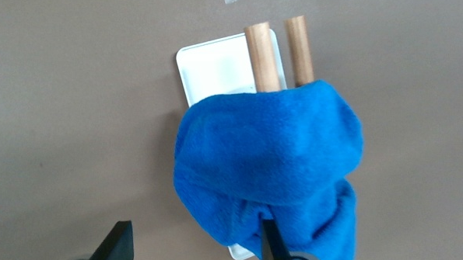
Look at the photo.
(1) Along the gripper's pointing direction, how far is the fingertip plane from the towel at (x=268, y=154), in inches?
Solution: 1.0
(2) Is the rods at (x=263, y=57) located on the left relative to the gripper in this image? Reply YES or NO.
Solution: NO.
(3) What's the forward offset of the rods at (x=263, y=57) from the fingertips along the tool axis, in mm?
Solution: 21
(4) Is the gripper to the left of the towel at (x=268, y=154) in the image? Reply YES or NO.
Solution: YES.
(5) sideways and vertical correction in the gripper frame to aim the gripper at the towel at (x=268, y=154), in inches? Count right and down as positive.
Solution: (1.7, -1.5)
